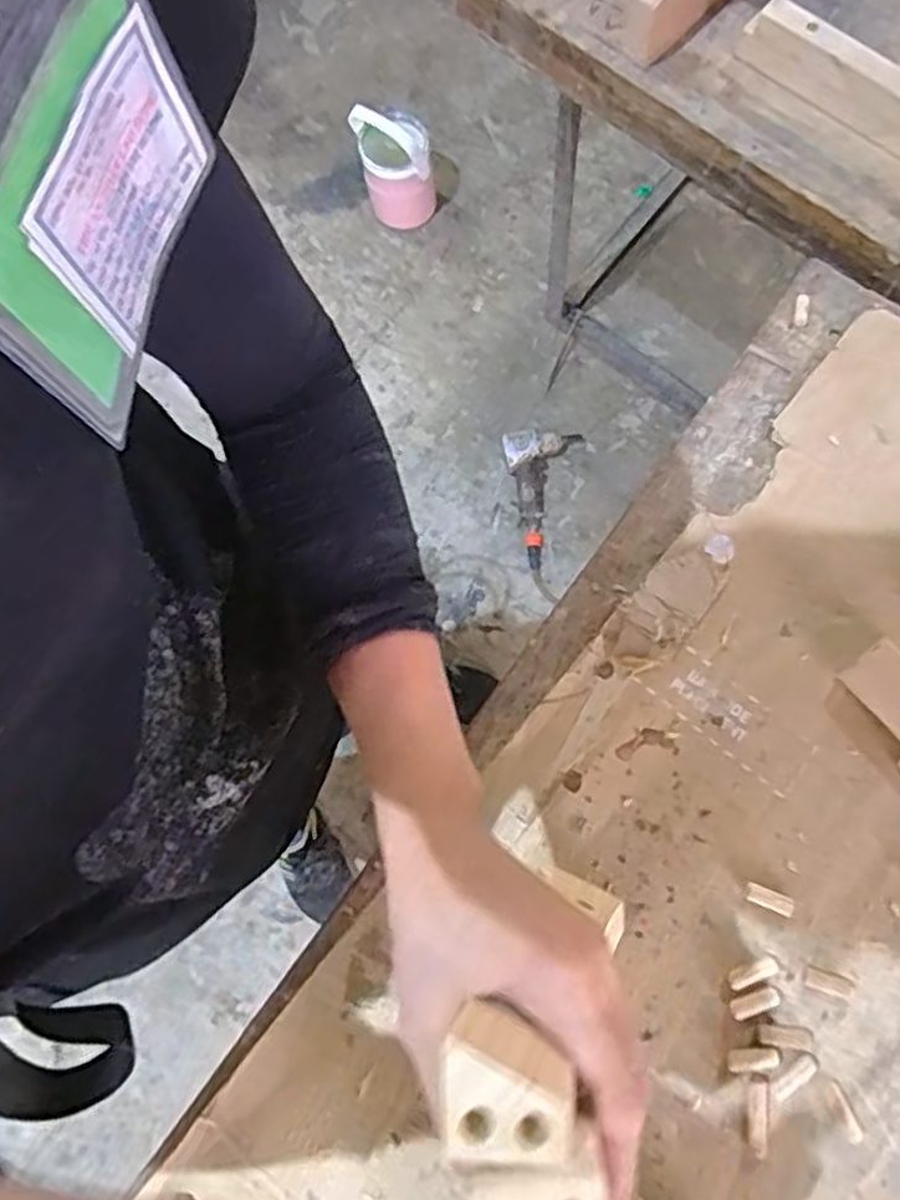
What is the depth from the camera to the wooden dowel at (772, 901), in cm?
49.9
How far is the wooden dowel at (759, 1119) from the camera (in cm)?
46.8
